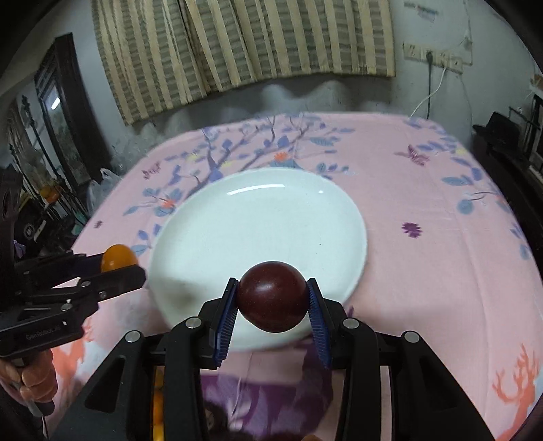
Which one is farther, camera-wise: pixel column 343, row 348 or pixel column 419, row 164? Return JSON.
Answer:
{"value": "pixel column 419, row 164"}
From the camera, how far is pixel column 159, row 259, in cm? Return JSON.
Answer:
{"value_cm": 23.6}
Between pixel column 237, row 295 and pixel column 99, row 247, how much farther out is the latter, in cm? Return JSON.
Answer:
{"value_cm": 20.9}
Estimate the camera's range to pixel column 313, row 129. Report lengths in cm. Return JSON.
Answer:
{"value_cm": 44.2}
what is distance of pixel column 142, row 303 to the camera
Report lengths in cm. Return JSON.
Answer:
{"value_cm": 22.2}
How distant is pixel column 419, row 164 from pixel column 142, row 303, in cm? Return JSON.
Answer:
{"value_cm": 49.2}
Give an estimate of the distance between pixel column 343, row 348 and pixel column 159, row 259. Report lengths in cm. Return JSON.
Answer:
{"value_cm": 24.1}
